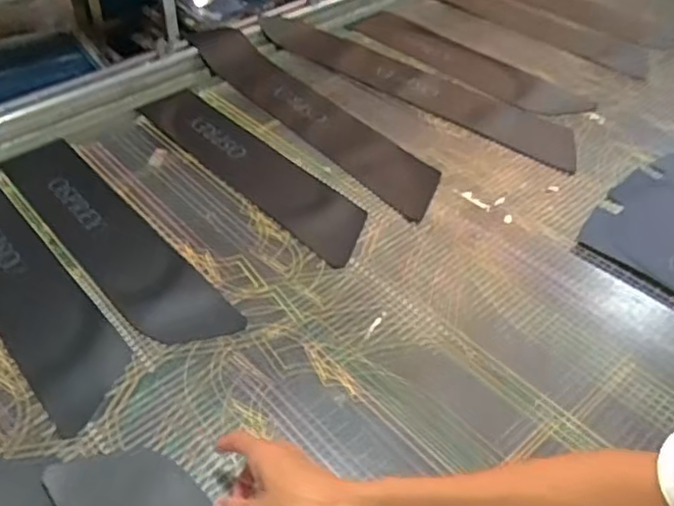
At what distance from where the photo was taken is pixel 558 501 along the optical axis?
1.431 feet

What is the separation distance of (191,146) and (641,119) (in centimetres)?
82.4

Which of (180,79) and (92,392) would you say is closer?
(92,392)

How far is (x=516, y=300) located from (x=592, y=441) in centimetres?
20.4

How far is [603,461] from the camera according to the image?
0.438 meters

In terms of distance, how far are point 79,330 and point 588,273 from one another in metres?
0.667

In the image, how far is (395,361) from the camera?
739mm

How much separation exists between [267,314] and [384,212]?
256 millimetres

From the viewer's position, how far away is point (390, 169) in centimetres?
99.5

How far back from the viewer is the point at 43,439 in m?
0.650

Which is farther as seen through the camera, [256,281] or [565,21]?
[565,21]

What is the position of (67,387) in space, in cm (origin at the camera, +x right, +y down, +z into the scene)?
(-30.6, 15.3, 69.6)

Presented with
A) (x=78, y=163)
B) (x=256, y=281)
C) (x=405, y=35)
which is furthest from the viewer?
(x=405, y=35)

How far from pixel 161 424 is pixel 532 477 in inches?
15.42

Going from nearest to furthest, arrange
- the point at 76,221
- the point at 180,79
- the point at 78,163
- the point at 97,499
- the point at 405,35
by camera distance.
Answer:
the point at 97,499 < the point at 76,221 < the point at 78,163 < the point at 180,79 < the point at 405,35

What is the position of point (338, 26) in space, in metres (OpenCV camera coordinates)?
(0.002, -0.508, 1.408)

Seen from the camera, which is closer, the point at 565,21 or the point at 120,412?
the point at 120,412

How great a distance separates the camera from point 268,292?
2.628ft

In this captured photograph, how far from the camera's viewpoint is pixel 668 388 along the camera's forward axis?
28.76 inches

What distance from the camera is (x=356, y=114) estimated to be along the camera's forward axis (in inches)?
43.33

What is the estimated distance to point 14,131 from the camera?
1052 millimetres

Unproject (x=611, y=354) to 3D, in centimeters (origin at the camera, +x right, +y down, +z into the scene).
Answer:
(32.4, 12.0, 76.4)

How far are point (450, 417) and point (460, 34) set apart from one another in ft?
2.950
